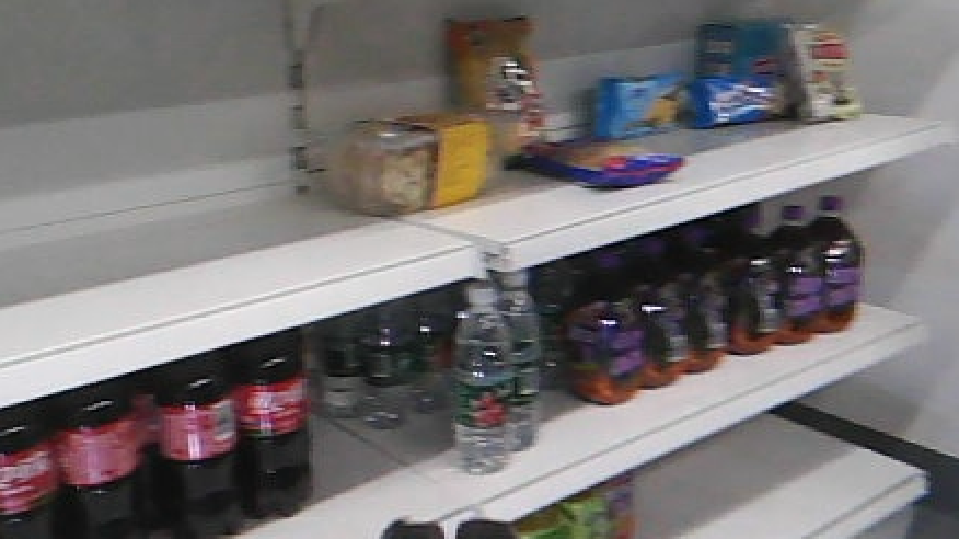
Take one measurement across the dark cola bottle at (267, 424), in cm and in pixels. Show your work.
Physical size ≈ 7.1 cm
Opposite edges: (239, 427), (306, 422)
Size in the image = √((306 - 239)² + (427 - 422)²) = 67 px
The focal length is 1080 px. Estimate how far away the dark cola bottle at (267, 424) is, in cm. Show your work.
Depth = focal length · physical size / size in the image = 1080 · 7.1 / 67 = 114.4 cm
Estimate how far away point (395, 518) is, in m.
1.186
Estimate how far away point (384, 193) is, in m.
1.220
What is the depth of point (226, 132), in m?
1.261
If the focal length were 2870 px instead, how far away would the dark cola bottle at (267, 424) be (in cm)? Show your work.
Depth = focal length · physical size / size in the image = 2870 · 7.1 / 67 = 304.1 cm
